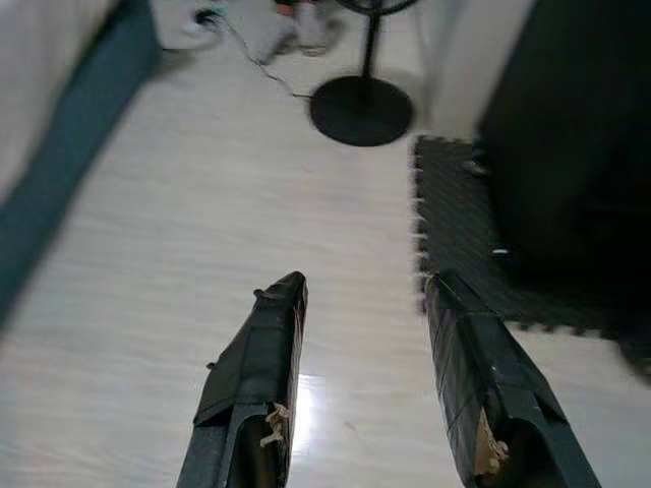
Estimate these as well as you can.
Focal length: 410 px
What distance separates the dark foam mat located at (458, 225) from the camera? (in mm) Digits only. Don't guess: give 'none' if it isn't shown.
984
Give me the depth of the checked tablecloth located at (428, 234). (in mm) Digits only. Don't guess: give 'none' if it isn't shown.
none
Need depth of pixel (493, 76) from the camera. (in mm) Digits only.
1003
